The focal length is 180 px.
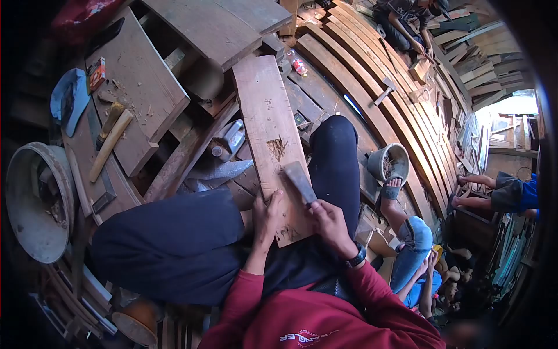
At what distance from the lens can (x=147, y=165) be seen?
33.07 inches

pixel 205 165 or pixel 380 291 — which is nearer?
pixel 380 291

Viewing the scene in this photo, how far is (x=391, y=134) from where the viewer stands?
39.33 inches

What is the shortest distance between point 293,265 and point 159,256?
0.298 m

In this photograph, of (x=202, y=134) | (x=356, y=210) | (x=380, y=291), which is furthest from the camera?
(x=202, y=134)

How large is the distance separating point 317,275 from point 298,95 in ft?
3.024

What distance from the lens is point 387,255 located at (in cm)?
65.3

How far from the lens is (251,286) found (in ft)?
1.113

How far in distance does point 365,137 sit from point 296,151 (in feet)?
2.905

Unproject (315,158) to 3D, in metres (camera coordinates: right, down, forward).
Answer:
(0.101, -0.053, 0.457)

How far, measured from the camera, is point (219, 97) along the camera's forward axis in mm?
424

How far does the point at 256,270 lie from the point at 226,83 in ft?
1.545

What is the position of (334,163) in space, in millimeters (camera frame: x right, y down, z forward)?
(141, -37, 420)

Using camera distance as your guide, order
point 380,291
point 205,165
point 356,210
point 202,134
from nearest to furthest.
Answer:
point 380,291
point 356,210
point 202,134
point 205,165

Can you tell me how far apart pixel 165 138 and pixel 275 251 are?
33.35 inches

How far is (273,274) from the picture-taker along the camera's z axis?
39.4cm

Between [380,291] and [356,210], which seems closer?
[380,291]

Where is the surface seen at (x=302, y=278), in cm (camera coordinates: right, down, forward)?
(6.1, 23.9, 37.7)

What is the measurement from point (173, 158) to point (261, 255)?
1.288 ft

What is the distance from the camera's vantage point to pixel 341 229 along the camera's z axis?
352 millimetres

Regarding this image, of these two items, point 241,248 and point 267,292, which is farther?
point 241,248

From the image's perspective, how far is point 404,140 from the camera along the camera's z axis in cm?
101.5

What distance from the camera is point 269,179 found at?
397 mm
